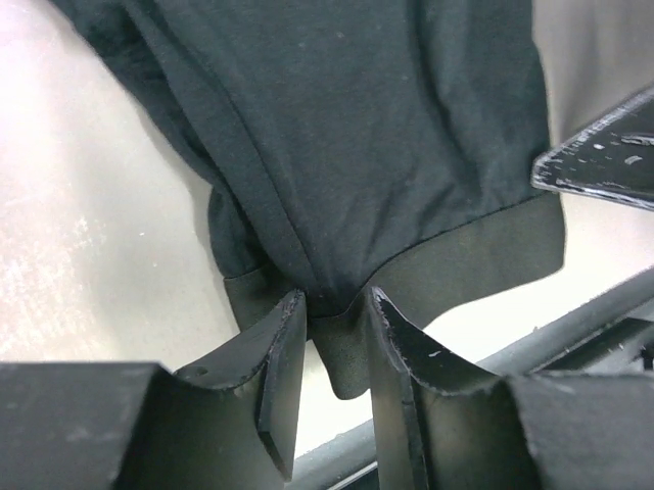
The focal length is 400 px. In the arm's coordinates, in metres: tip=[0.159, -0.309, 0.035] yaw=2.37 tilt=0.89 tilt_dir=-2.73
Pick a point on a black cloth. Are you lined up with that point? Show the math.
Black cloth: pixel (358, 132)
Going straight down, the gripper lands at: (322, 291)
Offset right in the image: about 0.019 m
Offset up in the image: about 0.066 m
Image right, in the arm's axes = (cos(yaw), sin(yaw)) = (cos(2.37), sin(2.37)) = (-0.717, 0.697)
Image up, in the arm's axes = (-sin(yaw), cos(yaw)) = (-0.697, -0.717)
Move = offset right * image right + offset up * image up = 0.019 * (-0.717, 0.697) + 0.066 * (-0.697, -0.717) = (-0.060, -0.034) m
Goal = tip + move = (0.159, -0.309) + (-0.060, -0.034) = (0.099, -0.343) m
Distance to move = sqrt((-0.060)^2 + (-0.034)^2) = 0.069 m
Lined up (within 0.02 m)? 0.069 >= 0.02, so no
